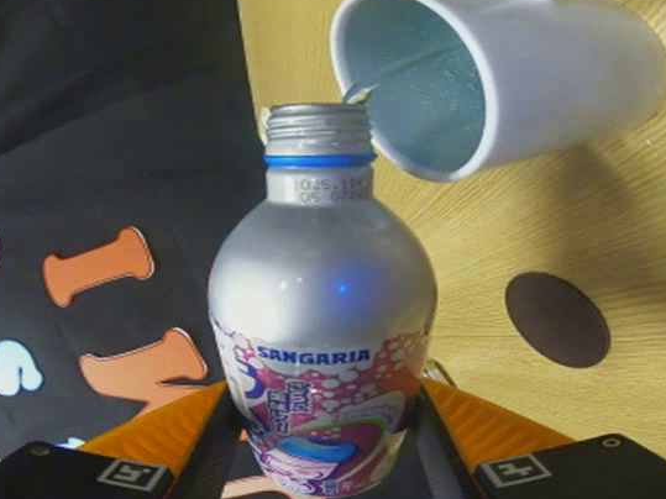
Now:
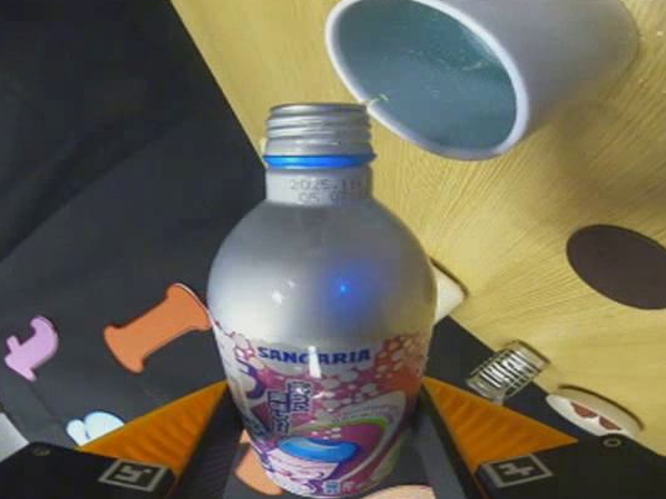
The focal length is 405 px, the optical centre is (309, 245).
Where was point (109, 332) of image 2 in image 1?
[49, 262]
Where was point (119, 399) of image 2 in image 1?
[34, 331]
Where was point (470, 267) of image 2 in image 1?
hidden
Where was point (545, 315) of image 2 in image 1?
[465, 344]
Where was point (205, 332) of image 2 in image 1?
[146, 286]
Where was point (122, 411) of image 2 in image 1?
[34, 344]
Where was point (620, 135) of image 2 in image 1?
[594, 196]
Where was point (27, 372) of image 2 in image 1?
out of view
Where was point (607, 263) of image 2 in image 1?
[539, 312]
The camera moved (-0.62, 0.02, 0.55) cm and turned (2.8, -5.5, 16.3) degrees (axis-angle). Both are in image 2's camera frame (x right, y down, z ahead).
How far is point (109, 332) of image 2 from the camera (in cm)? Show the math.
Same point in image 1: (49, 262)
Lens distortion: too large to triangulate
Depth ≈ 72.6 cm
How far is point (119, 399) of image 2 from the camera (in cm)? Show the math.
Same point in image 1: (34, 331)
Lens distortion: too large to triangulate
Depth ≈ 69.2 cm
